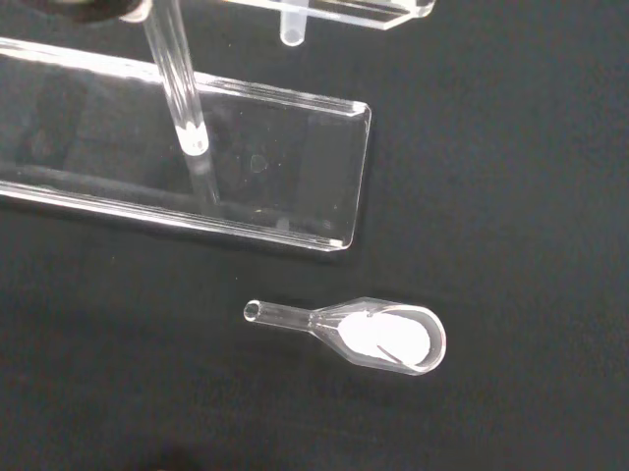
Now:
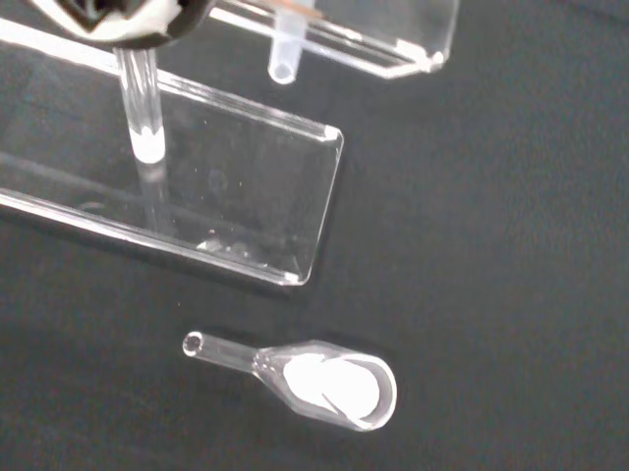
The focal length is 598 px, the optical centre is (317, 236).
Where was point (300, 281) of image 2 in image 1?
[344, 245]
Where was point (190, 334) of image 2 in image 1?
[249, 302]
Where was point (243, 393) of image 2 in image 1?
[303, 352]
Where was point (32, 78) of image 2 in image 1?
[86, 94]
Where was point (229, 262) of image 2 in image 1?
[277, 236]
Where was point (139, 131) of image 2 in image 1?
[183, 127]
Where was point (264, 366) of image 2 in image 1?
[319, 325]
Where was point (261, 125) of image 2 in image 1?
[293, 109]
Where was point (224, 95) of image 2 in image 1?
[256, 87]
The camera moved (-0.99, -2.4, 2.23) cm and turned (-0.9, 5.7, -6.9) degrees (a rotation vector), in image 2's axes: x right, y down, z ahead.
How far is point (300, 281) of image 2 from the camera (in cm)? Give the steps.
Same point in image 1: (344, 245)
Lens distortion: small
Corrected for the turn = (344, 245) rotated by (0.9, -5.7, 6.9) degrees = (284, 235)
Parallax in y = 235 − 281 = -46 px
Pixels from centre = 235 − 236 = -1 px
Depth = (focal length × move down − pixels from centre × move ahead) / parallax = (598 × (-2.4) − (-1) × 2.23) / (-46) = (-1435.2 − (-2.23)) / (-46) = -1432.97 / (-46) = 31.2 cm
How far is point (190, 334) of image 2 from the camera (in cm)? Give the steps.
Same point in image 1: (249, 302)
Lens distortion: small
Corrected for the turn = (249, 302) rotated by (0.9, -5.7, 6.9) degrees = (181, 281)
Parallax in y = 281 − 334 = -53 px
Pixels from centre = 281 − 236 = 45 px
Depth = (focal length × move down − pixels from centre × move ahead) / parallax = (598 × (-2.4) − 45 × 2.23) / (-53) = (-1435.2 − 100.35) / (-53) = -1535.55 / (-53) = 29.0 cm
